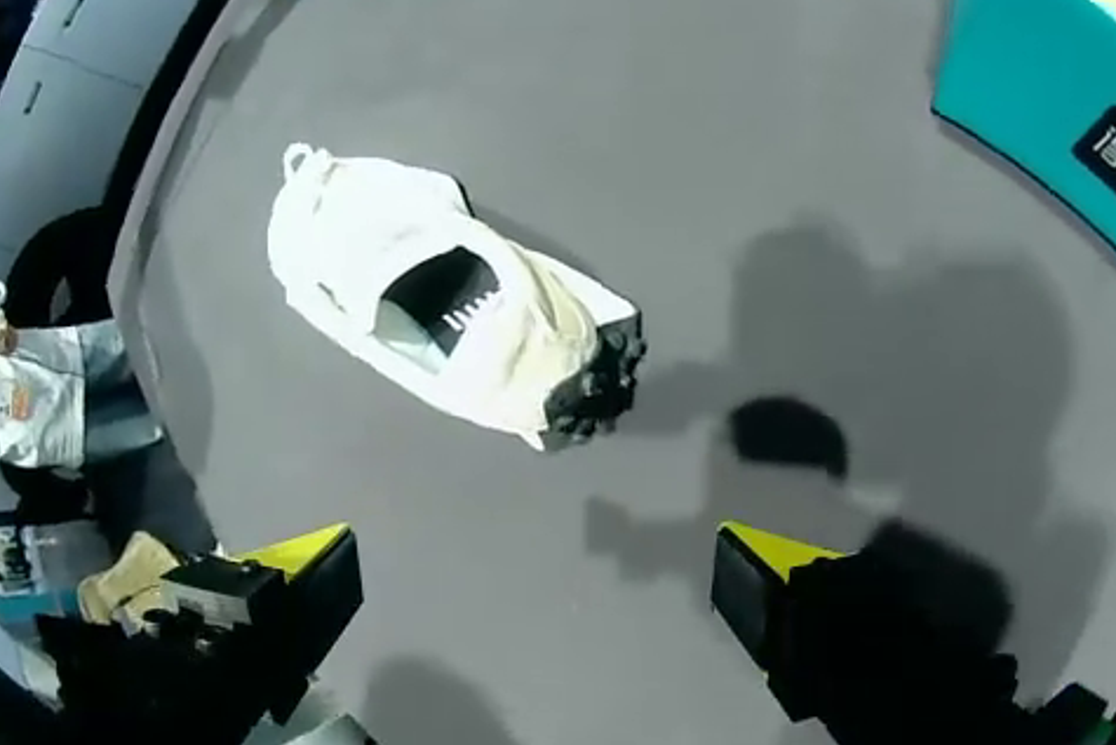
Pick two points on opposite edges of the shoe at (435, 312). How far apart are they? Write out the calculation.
Actual size ≈ 8.2 cm
Edge pixels: (390, 379), (492, 230)
Apparent size = √((492 − 390)² + (379 − 230)²) = 181 px
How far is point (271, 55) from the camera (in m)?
0.481
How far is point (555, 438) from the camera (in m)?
0.271
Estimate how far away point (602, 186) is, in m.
0.278
